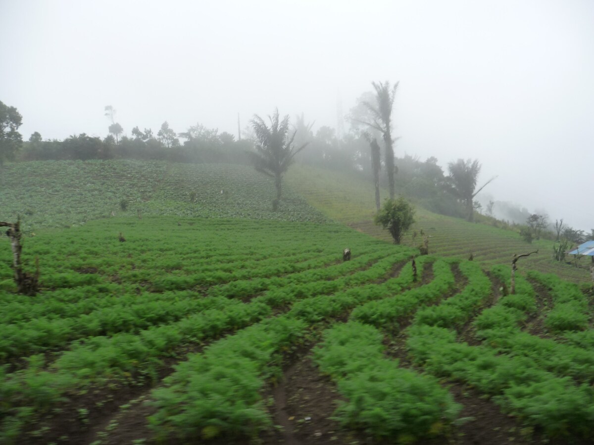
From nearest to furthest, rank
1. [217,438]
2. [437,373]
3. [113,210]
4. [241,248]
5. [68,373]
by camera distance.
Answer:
1. [217,438]
2. [68,373]
3. [437,373]
4. [241,248]
5. [113,210]

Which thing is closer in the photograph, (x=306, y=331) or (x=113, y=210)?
(x=306, y=331)

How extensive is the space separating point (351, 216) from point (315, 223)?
724 cm

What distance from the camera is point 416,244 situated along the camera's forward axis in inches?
1431

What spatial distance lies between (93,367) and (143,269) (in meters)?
10.8

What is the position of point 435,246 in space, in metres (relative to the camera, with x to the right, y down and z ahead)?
(12.50, 2.21, 34.56)

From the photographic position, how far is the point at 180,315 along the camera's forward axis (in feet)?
32.9

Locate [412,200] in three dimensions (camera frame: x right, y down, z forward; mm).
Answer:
(19947, -3887, 66000)

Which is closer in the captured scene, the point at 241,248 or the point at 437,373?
the point at 437,373

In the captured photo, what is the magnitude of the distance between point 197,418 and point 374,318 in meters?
7.39

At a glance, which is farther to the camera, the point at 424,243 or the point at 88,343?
the point at 424,243

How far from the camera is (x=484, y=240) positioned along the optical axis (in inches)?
1594

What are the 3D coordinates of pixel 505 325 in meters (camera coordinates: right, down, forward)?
(5.76, 2.83, 10.55)

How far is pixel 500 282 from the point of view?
1995 centimetres

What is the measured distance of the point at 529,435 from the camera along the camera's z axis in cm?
445

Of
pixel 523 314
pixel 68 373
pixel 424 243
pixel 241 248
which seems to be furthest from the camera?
pixel 424 243

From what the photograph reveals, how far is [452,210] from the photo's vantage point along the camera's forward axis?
68812mm

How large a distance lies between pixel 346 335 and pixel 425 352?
5.74 ft

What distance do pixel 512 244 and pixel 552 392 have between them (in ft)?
130

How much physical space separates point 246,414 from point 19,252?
9851mm

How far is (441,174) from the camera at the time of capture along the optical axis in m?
77.9

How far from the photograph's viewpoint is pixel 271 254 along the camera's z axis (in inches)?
918

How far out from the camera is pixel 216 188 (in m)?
50.3
